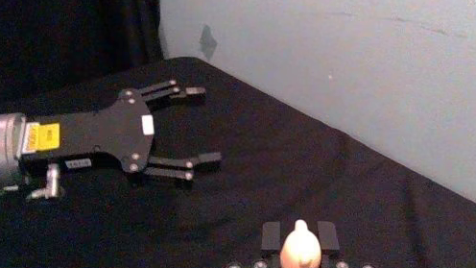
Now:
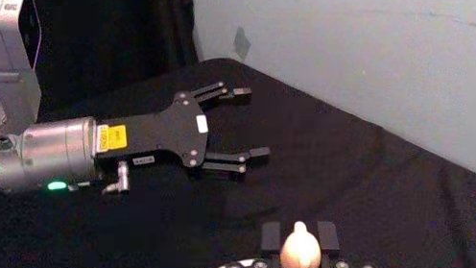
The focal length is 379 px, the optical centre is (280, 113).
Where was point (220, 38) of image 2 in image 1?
[186, 36]
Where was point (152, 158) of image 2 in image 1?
[88, 162]
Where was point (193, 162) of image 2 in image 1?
[133, 167]
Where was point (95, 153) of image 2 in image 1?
[20, 154]
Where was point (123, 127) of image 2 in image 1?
[57, 125]
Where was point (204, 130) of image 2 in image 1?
[150, 131]
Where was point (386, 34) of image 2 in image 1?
[352, 38]
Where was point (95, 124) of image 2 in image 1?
[24, 121]
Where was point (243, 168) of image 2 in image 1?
[190, 175]
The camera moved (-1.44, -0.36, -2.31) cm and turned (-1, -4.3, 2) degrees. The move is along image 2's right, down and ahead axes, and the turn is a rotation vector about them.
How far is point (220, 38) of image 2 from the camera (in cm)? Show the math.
In image 1: (186, 36)
Lens distortion: small
With the camera's turn undone = (186, 36) rotated by (1, 4.3, -2) degrees = (213, 33)
Disparity in x = 213 - 220 = -7 px, too small to triangulate
Depth by eye ≈ 87.1 cm
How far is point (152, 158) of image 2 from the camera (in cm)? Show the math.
In image 1: (88, 162)
Lens distortion: small
With the camera's turn undone = (88, 162) rotated by (1, 4.3, -2) degrees = (124, 160)
Disparity in x = 124 - 152 = -28 px
Pixels from centre = 124 - 280 = -156 px
Depth = (focal length * move right - pixels from centre * move ahead) / disparity = (379 * (-1.44) - (-156) * (-2.31)) / (-28) = (-545.76 - 360.36) / (-28) = -906.12 / (-28) = 32.4 cm
